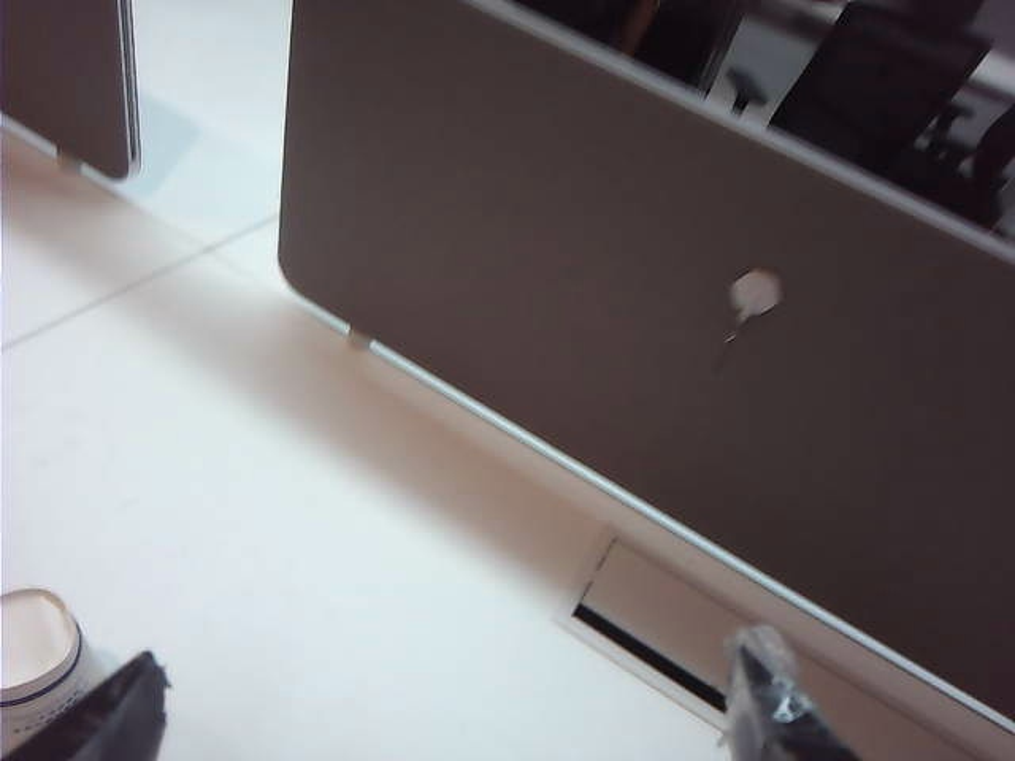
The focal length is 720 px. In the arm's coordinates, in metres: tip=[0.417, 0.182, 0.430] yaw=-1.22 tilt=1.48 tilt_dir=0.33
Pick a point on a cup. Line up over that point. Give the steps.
Cup: at (32, 647)
Spot straight below the gripper: below the image
Offset right in the image ≈ -0.164 m
Offset up in the image ≈ 0.144 m
Image right, in the arm's axes = (cos(yaw), sin(yaw)) = (cos(-1.22), sin(-1.22)) = (0.344, -0.939)
Image up, in the arm's axes = (-sin(yaw), cos(yaw)) = (0.939, 0.344)
Move = offset right × image right + offset up × image up = -0.164 × (0.344, -0.939) + 0.144 × (0.939, 0.344) = (0.079, 0.204) m
Target = tip + move = (0.417, 0.182) + (0.079, 0.204) = (0.496, 0.386) m
Length of the move = √(0.079² + 0.204²) = 0.219 m
Lined up to begin with (within 0.02 m)? 0.219 ≥ 0.02, so no
